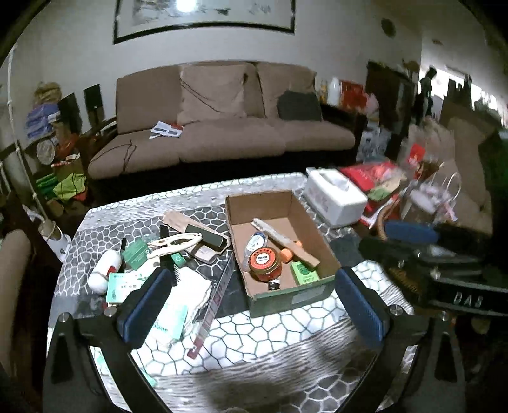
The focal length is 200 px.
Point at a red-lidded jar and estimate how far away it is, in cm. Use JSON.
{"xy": [265, 264], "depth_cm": 35.8}
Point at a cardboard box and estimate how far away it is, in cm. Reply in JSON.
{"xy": [281, 210], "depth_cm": 51.3}
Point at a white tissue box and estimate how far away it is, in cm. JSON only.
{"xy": [336, 198], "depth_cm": 46.0}
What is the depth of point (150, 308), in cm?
8.4
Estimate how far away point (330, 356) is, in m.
0.255
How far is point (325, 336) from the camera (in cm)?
28.8
